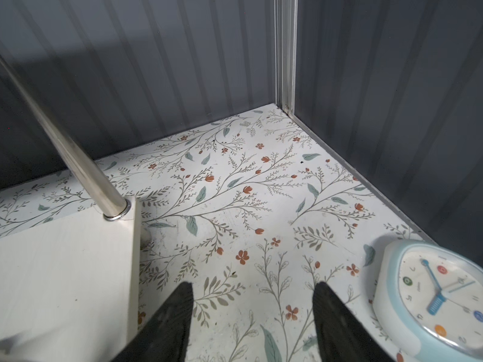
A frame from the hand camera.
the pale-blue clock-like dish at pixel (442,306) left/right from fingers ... right 16.7 cm
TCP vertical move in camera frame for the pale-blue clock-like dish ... down
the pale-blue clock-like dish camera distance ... 17.7 cm
